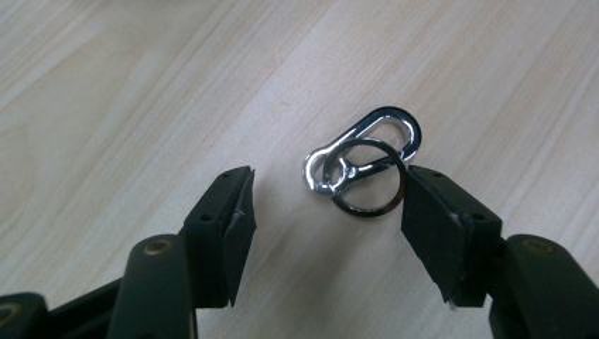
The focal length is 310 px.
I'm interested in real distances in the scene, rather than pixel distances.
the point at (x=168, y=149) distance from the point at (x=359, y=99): 8 cm
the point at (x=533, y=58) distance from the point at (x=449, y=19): 4 cm
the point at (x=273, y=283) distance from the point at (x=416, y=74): 10 cm
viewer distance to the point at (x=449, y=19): 13 cm
